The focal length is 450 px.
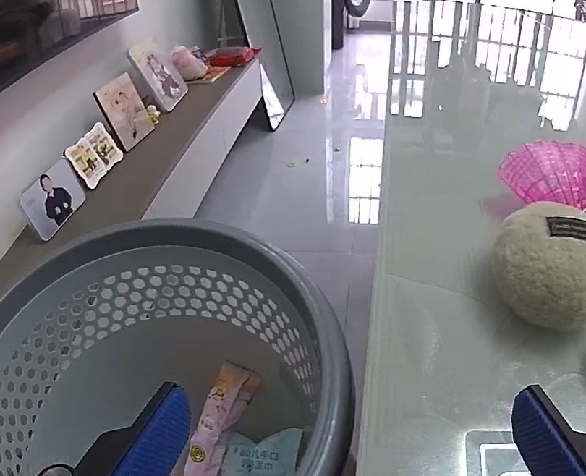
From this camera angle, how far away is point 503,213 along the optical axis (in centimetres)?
26.4

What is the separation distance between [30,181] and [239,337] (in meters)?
0.847

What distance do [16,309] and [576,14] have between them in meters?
3.260

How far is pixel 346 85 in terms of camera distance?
2.440m

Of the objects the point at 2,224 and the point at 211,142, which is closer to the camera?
the point at 2,224

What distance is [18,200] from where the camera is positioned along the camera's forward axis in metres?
0.799

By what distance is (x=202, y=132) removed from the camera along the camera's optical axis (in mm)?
1245

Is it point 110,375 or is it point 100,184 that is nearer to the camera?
point 110,375

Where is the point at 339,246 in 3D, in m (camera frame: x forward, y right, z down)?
(1.367, 0.144, 0.025)

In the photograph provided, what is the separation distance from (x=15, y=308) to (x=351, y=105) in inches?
84.11

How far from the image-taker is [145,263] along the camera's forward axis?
12.93 inches

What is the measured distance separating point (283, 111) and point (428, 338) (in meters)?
2.080

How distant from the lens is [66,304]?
1.032ft

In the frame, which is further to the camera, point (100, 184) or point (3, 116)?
point (100, 184)

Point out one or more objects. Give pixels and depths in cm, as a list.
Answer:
- pale blue packet (262, 461): 33.5 cm
- grey perforated basket (323, 363): 21.3 cm
- pink sachet (218, 428): 35.8 cm

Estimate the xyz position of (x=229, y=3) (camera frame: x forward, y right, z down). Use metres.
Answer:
(1.827, -0.318, -1.071)

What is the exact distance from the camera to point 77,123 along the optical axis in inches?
42.53

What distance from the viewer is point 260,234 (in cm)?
143.4
